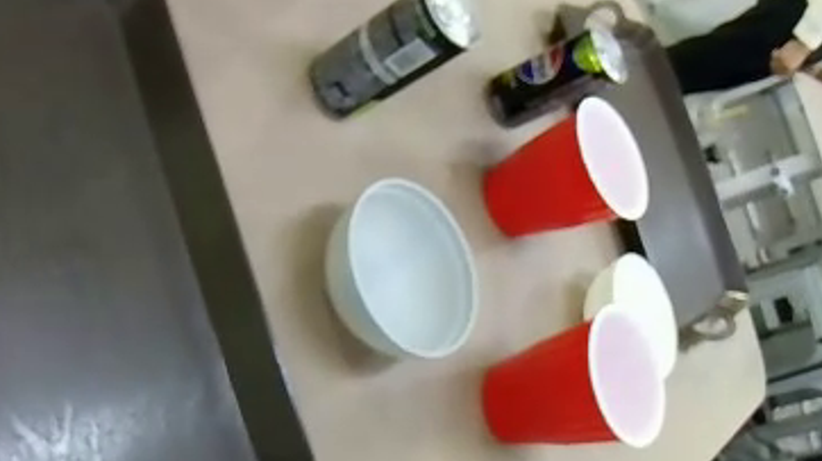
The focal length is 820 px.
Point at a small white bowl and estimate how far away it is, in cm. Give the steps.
Position in the image: (398, 264)
Endpoints: (400, 180), (400, 355)
Size in the image = 355 - 180 = 175 px
True size: about 11.8 cm
Distance from the camera = focal length * true size / size in the image = 820 * 11.8 / 175 = 55.3 cm
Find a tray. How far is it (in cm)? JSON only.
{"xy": [3, 439], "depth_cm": 36.3}
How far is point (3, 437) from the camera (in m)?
0.363
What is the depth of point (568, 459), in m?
0.676
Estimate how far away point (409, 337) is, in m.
0.535
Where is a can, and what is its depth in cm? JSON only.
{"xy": [423, 30], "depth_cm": 49.2}
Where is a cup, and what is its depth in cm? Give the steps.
Position in the image: (580, 173)
Endpoints: (557, 123), (572, 227)
Size in the image = sqrt((572 - 557)^2 + (227 - 123)^2) = 105 px
True size: about 7.9 cm
Distance from the camera = focal length * true size / size in the image = 820 * 7.9 / 105 = 61.7 cm
